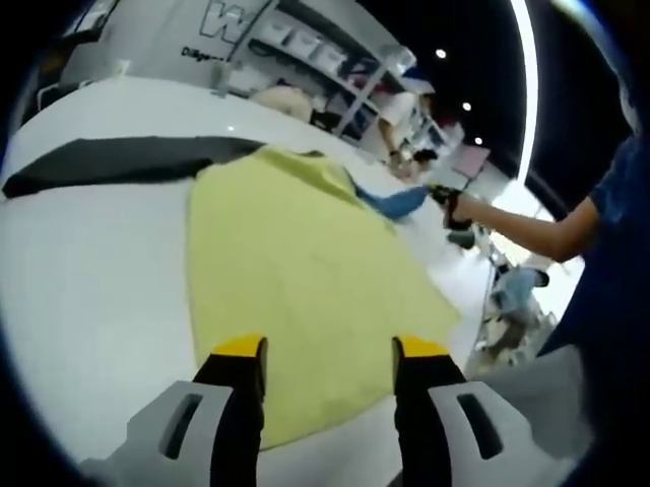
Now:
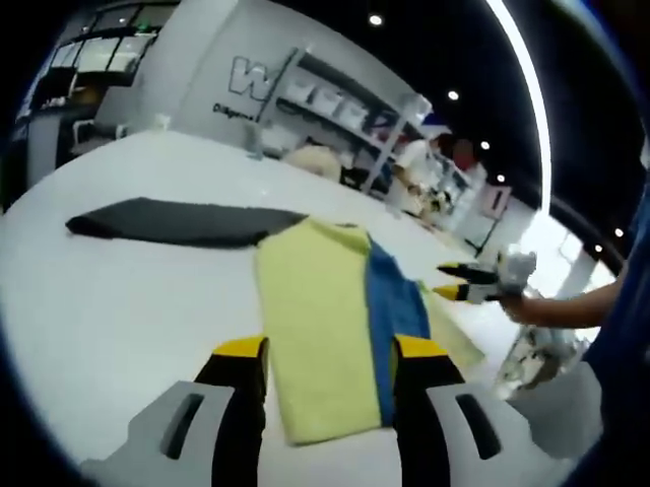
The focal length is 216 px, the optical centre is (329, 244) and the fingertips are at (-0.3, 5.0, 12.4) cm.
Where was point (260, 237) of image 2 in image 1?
[200, 167]
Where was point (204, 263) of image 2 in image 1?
[129, 201]
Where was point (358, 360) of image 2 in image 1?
[317, 322]
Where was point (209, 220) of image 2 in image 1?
[146, 152]
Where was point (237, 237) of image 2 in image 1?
[173, 168]
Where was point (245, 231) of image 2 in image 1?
[183, 161]
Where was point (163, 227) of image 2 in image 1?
[94, 166]
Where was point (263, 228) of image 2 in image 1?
[206, 157]
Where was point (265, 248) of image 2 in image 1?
[204, 179]
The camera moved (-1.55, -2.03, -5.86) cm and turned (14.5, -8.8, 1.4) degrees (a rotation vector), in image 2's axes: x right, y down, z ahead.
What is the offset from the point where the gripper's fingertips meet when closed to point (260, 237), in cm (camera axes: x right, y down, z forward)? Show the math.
In image 1: (200, 167)
Lens distortion: too large to triangulate
Depth by eye ≈ 31.0 cm
Right of the camera ≈ -10.3 cm
Down from the camera ≈ -1.0 cm
From the fingertips = (right, down, depth) - fingertips = (-10.3, -1.0, 31.0) - (-0.3, 5.0, 12.4) = (-10.0, -6.0, 18.6) cm
Between the fingers? no
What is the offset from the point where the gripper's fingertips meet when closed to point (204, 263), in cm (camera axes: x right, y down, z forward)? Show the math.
In image 1: (129, 201)
Lens distortion: too large to triangulate
Depth by eye ≈ 21.7 cm
Right of the camera ≈ -14.3 cm
Down from the camera ≈ 2.1 cm
From the fingertips = (right, down, depth) - fingertips = (-14.3, 2.1, 21.7) - (-0.3, 5.0, 12.4) = (-14.0, -2.9, 9.3) cm
Between the fingers? no
